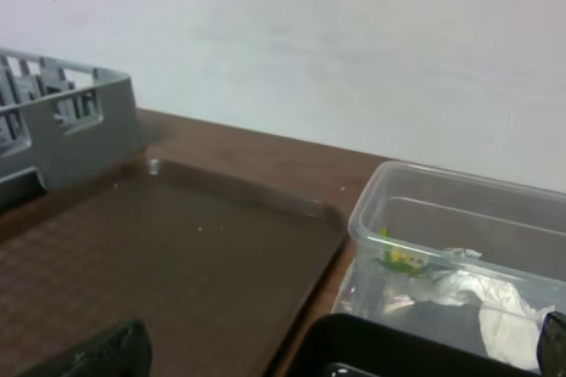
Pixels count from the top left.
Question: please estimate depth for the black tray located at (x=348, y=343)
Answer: About 10.9 inches

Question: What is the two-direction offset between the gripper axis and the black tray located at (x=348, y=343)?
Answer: Right by 0.3 inches and down by 5.2 inches

